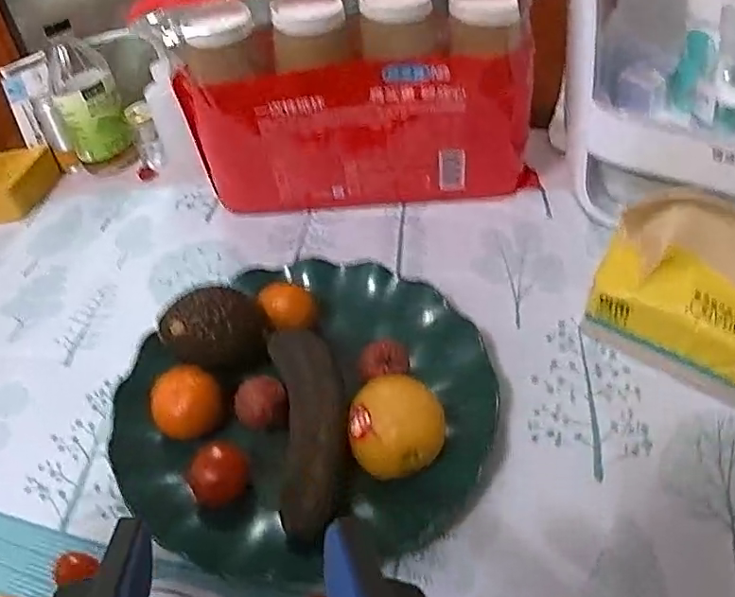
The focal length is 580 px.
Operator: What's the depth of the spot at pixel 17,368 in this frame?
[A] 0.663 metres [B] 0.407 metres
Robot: [B] 0.407 metres
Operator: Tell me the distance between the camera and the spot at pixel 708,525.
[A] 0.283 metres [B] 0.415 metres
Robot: [A] 0.283 metres
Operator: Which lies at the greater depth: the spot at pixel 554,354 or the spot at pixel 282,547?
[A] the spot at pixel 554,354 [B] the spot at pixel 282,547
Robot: [A] the spot at pixel 554,354
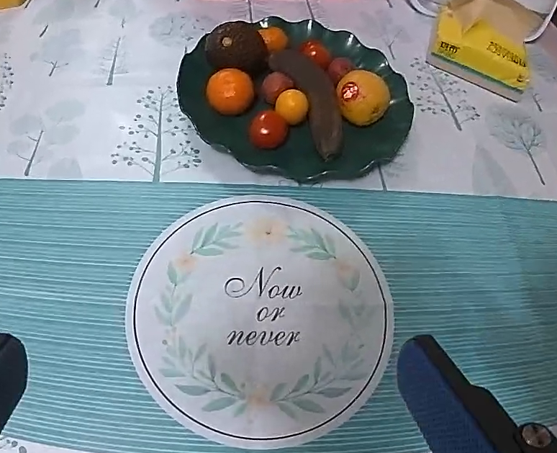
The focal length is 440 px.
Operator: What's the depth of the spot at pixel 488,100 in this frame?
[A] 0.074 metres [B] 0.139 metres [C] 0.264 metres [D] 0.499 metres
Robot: [D] 0.499 metres
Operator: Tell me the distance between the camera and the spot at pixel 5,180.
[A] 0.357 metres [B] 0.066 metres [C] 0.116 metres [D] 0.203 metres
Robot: [A] 0.357 metres
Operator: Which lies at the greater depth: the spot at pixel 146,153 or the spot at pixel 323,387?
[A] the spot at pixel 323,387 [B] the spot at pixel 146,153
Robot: [B] the spot at pixel 146,153
